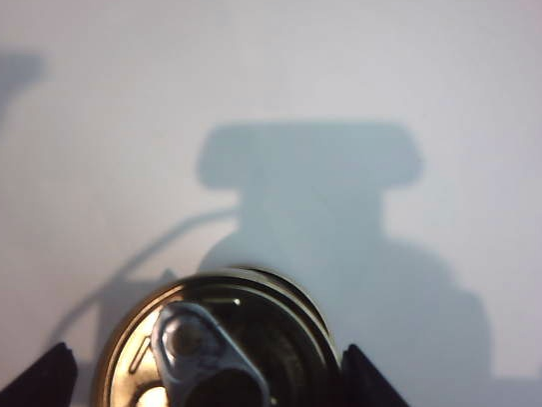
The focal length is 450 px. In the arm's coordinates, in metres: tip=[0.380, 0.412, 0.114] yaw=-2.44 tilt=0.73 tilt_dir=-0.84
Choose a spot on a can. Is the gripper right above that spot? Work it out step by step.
Can: at (272, 326)
Spot straight below the gripper: (211, 360)
Gap right in the picture ≈ 0.013 m
Gap up in the picture ≈ 0.007 m
Picture right, in the arm's axes = (cos(yaw), sin(yaw)) = (cos(-2.44), sin(-2.44)) = (-0.764, -0.645)
Picture up, in the arm's axes = (-sin(yaw), cos(yaw)) = (0.645, -0.764)
Move = gap right * picture right + gap up * picture up = 0.013 * (-0.764, -0.645) + 0.007 * (0.645, -0.764) = (-0.005, -0.014) m
New position = tip + move = (0.380, 0.412) + (-0.005, -0.014) = (0.375, 0.398) m
Length of the move = sqrt((-0.005)^2 + (-0.014)^2) = 0.015 m
Lined up (within 0.02 m)? 0.015 < 0.02, so yes
